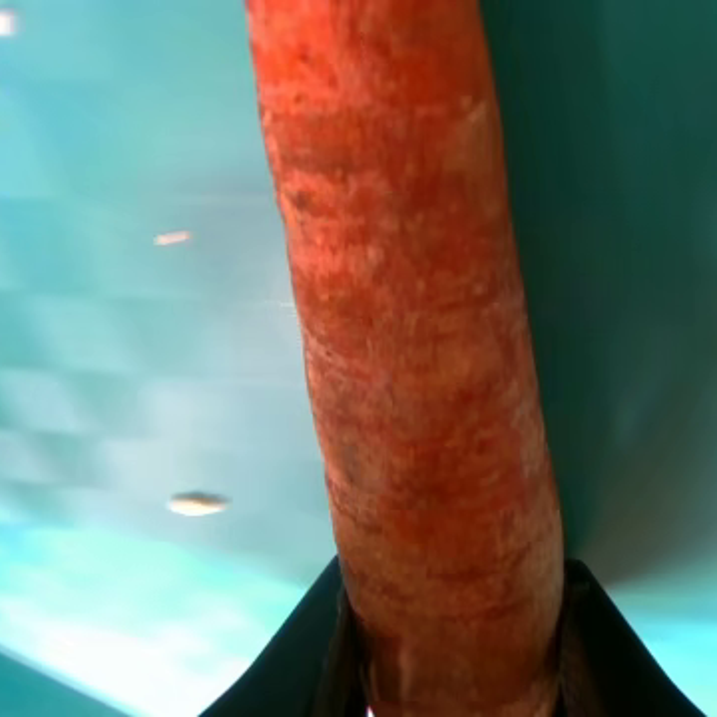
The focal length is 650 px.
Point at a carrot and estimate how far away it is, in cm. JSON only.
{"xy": [373, 68], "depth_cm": 5.2}
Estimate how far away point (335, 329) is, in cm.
6.3
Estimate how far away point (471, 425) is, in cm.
6.4
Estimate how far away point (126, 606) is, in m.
0.126
